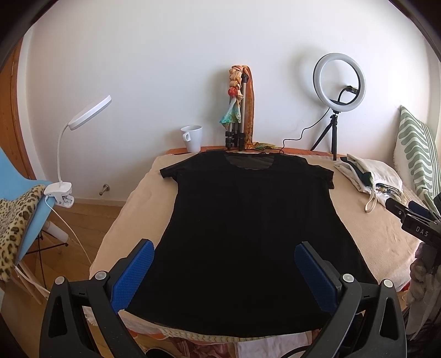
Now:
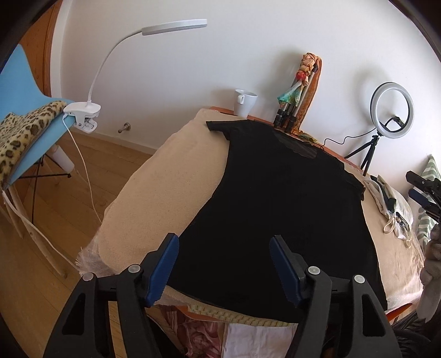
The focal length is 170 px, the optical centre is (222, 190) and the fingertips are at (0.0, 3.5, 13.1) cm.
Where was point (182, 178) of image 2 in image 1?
[140, 230]
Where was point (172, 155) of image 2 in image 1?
[132, 212]
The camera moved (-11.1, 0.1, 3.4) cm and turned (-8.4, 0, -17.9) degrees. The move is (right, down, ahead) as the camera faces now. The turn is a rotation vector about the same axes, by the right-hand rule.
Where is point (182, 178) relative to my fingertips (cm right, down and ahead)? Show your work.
Match in image 1: (140, 230)
Lens distortion: too large to triangulate
Depth: about 28.3 cm
Right of the camera: about -6.9 cm
Down from the camera: about -2.0 cm
Offset = (right, down, depth) - fingertips = (-6.9, -2.0, 28.3) - (0.0, 3.5, 13.1) = (-6.9, -5.5, 15.2) cm
If I closed now, would that point be between the fingertips? no
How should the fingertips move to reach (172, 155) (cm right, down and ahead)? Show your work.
Match in image 1: (132, 212)
Lens distortion: too large to triangulate
Depth: about 32.1 cm
Right of the camera: about -9.9 cm
Down from the camera: about -6.9 cm
Offset = (right, down, depth) - fingertips = (-9.9, -6.9, 32.1) - (0.0, 3.5, 13.1) = (-9.9, -10.4, 19.0) cm
If I closed now, would that point be between the fingertips? no
